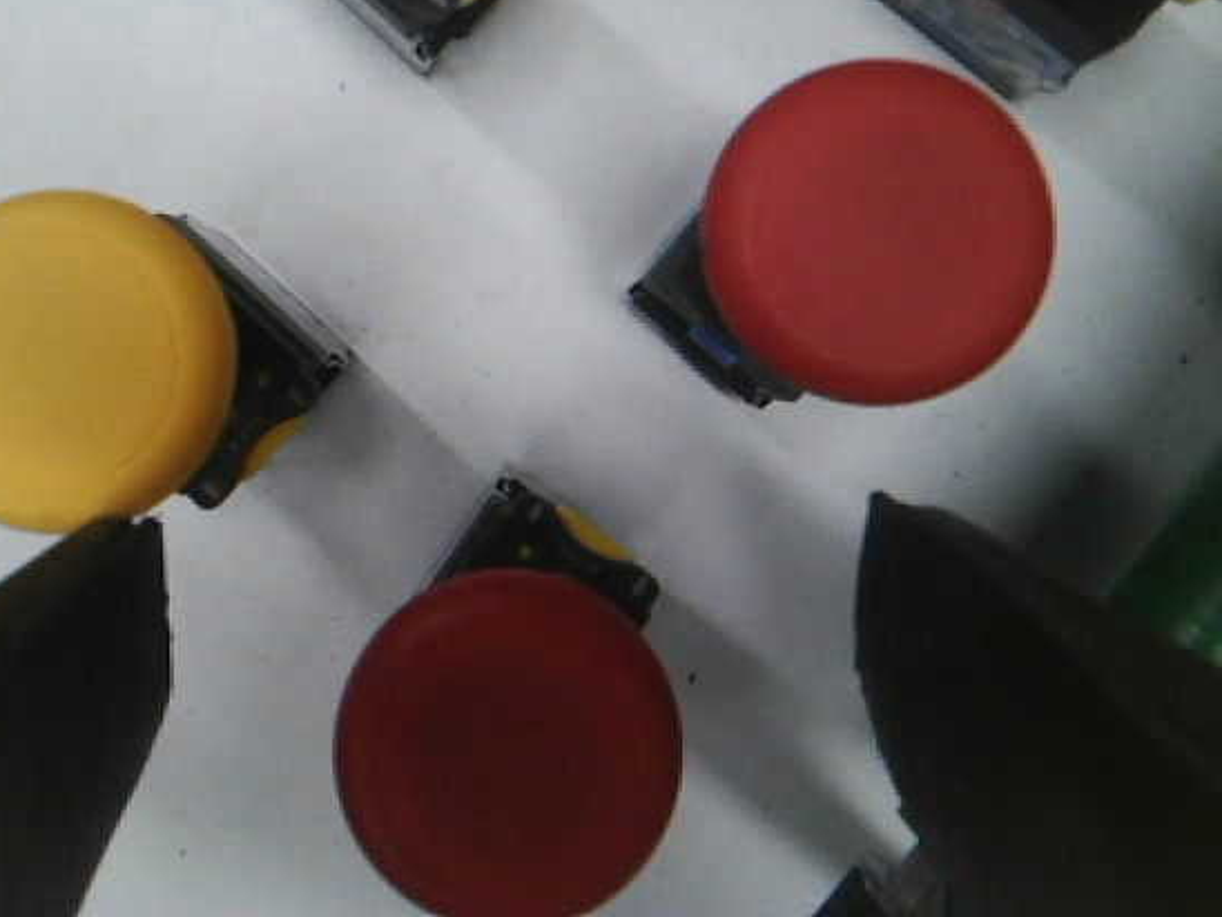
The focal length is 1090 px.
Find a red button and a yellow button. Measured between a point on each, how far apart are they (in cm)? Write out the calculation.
Red button: pixel (505, 732), depth ~ 12.0 cm
Yellow button: pixel (65, 349), depth ~ 12.0 cm
Gap across the image ~ 6.4 cm
Depth gap = 12.0 - 12.0 = 0.0 cm
Distance = sqrt(gap across the image**2 + depth gap**2) = sqrt(6.4**2 + 0.0**2) = 6.4 cm
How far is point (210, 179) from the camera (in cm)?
19.6
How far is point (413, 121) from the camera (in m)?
0.195
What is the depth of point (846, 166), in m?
0.120
